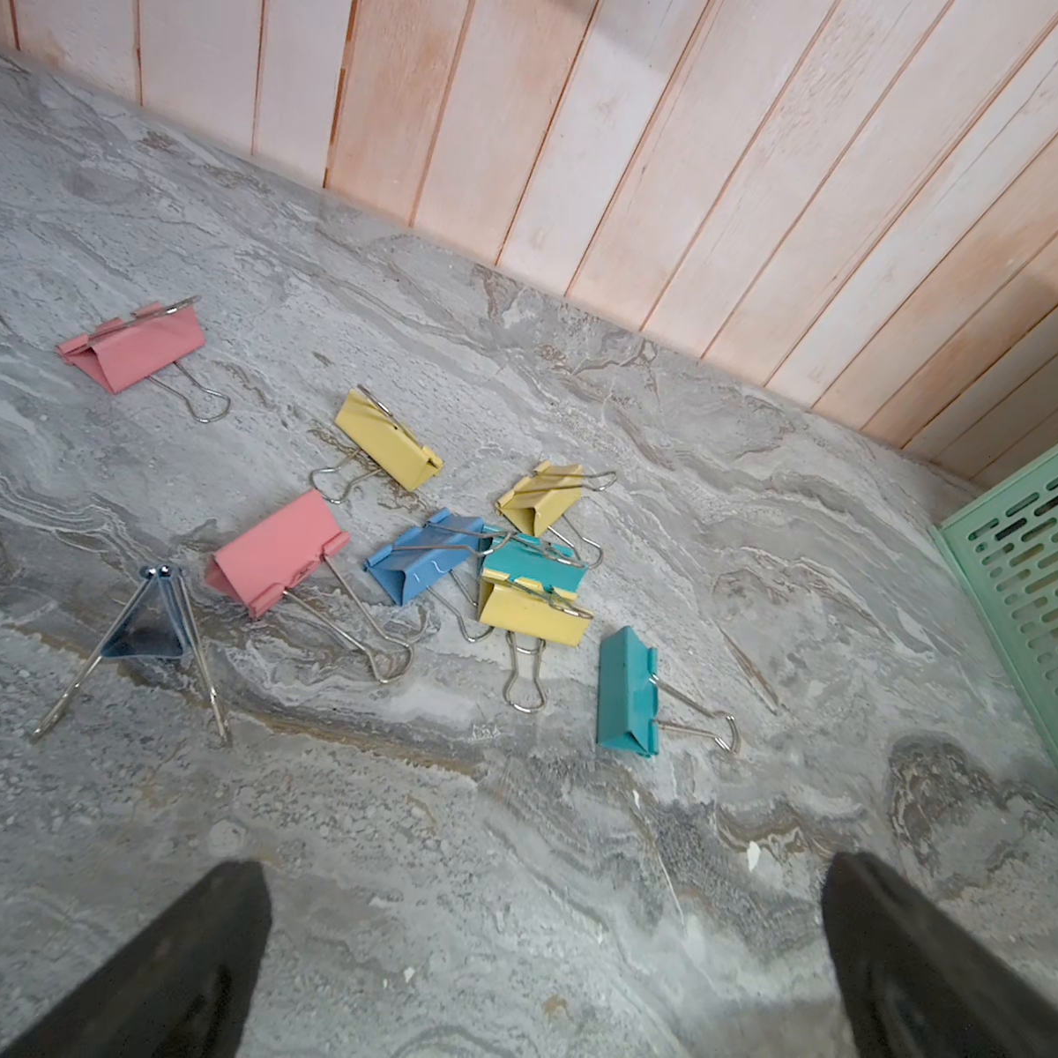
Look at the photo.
In a horizontally flipped copy of this photo, which side of the teal binder clip @ (627, 692) would the pink clip @ (269, 560) be on: right or left?
A: left B: right
B
To approach the pink clip @ (269, 560) from the side facing the teal binder clip @ (627, 692), do I come in from the left or right, in the camera view?
A: left B: right
B
